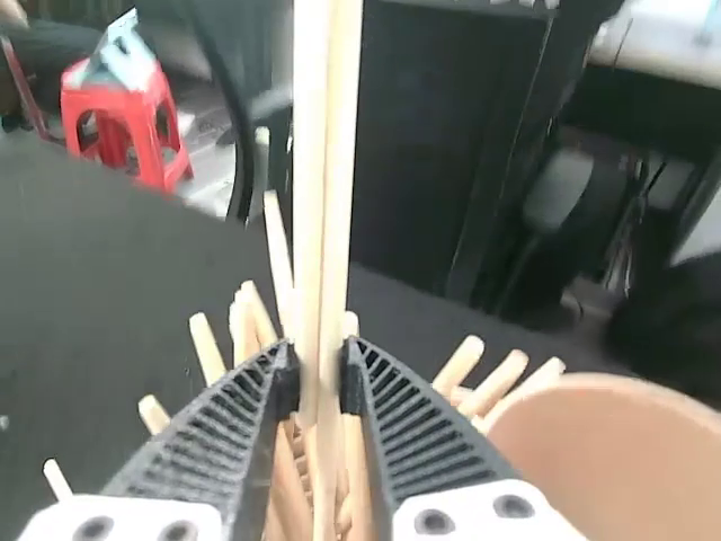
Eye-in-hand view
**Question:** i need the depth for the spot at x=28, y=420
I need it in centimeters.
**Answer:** ~30.9 cm.

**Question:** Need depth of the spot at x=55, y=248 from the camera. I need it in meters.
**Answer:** ~0.422 m.

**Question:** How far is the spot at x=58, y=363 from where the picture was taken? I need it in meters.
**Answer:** ~0.340 m.

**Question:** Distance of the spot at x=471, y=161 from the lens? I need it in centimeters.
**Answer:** ~57.4 cm.

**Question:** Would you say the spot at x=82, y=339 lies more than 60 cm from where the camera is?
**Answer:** No.

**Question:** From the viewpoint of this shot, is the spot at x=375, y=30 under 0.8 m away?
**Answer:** Yes.

